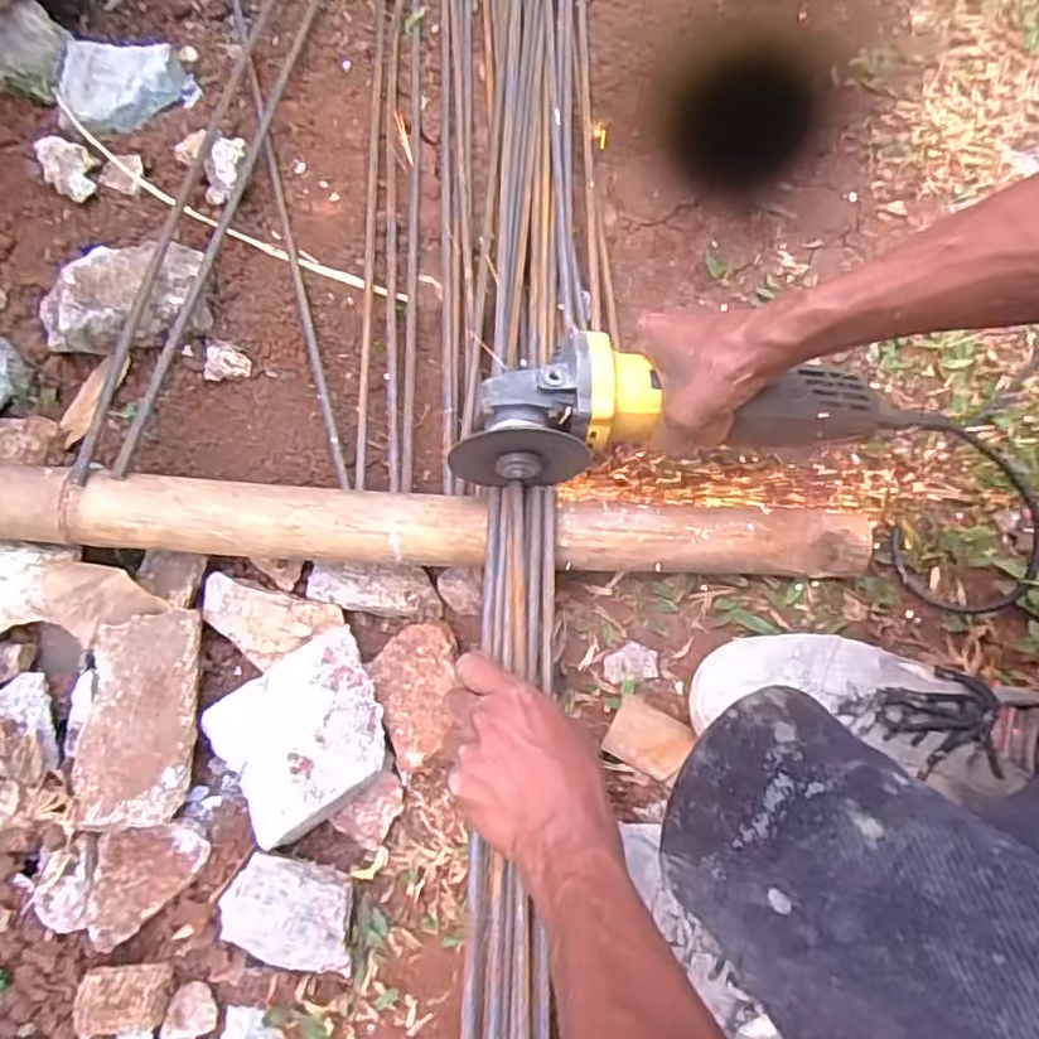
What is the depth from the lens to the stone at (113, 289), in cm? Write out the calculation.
Edges: (42, 327), (205, 299)
Real size across the view ≈ 12.8 cm
Size in pixels = √((205 − 42)² + (327 − 299)²) = 165 px
Focal length ≈ 730 px
Distance from the camera = focal length × real size ÷ size in pixels = 730 × 12.8 ÷ 165 = 56.6 cm
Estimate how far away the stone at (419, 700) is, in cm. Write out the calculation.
Edges: (404, 628), (439, 752)
Real size across the view ≈ 8.9 cm
Size in pixels = √((439 − 404)² + (752 − 628)²) = 129 px
Distance from the camera = focal length × real size ÷ size in pixels = 730 × 8.9 ÷ 129 = 50.4 cm
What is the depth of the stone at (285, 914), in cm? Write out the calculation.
Edges: (218, 905), (352, 905)
Real size across the view ≈ 8.1 cm
Size in pixels = 352 − 218 = 134 px
Distance from the camera = focal length × real size ÷ size in pixels = 730 × 8.1 ÷ 134 = 44.1 cm
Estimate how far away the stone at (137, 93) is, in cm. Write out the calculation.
Edges: (58, 86), (200, 92)
Real size across the view ≈ 13.2 cm
Size in pixels = √((200 − 58)² + (92 − 86)²) = 142 px
Distance from the camera = focal length × real size ÷ size in pixels = 730 × 13.2 ÷ 142 = 67.9 cm
